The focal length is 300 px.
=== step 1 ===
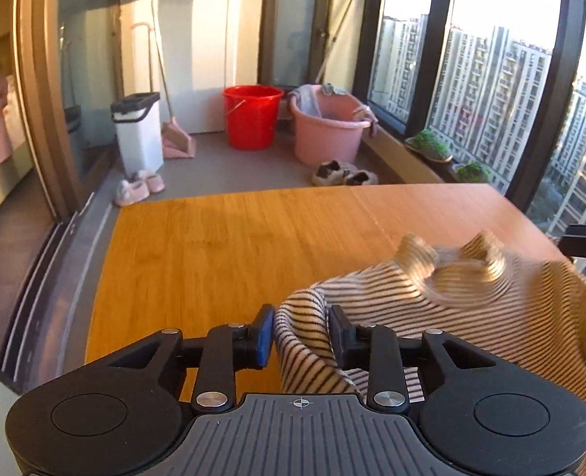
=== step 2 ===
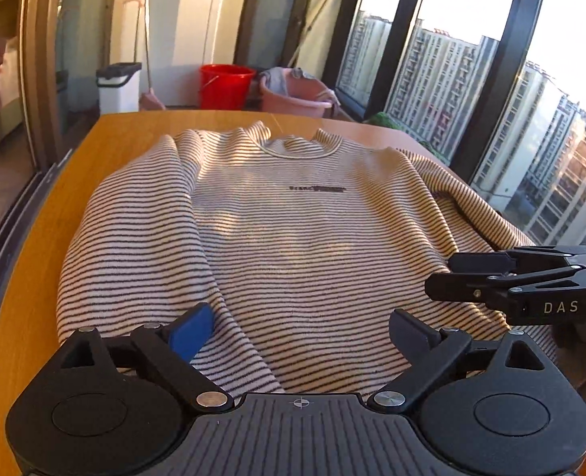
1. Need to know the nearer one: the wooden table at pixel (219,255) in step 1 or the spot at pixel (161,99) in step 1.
Pretty sure it's the wooden table at pixel (219,255) in step 1.
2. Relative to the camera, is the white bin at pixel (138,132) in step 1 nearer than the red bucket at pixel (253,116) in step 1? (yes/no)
Yes.
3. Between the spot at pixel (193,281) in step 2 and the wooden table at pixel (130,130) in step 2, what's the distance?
About 293 mm.
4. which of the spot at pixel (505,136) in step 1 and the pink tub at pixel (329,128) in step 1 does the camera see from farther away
The pink tub at pixel (329,128) in step 1 lies farther out.
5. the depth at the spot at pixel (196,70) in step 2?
It's about 1637 mm away.
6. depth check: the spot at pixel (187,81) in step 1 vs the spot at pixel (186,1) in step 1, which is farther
I think the spot at pixel (187,81) in step 1.
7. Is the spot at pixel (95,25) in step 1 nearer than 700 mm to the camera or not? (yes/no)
No.
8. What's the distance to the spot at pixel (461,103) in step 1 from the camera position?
It's about 1008 mm away.
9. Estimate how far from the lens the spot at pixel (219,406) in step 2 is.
Roughly 58 mm from the viewpoint.
